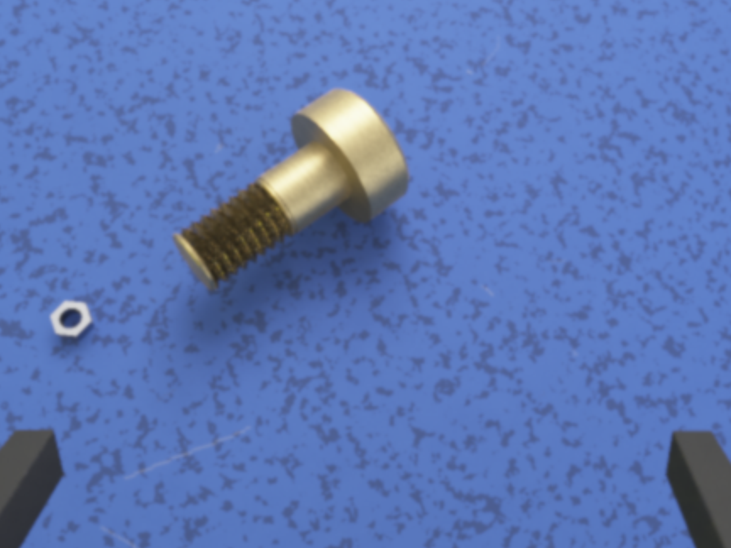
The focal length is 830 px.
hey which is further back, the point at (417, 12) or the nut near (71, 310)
the point at (417, 12)
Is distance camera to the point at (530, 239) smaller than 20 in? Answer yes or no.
yes
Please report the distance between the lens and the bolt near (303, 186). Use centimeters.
23.5 cm
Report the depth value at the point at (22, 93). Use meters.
0.275 m
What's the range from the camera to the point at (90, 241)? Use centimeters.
25.6 cm
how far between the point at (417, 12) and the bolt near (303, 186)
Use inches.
3.8 in
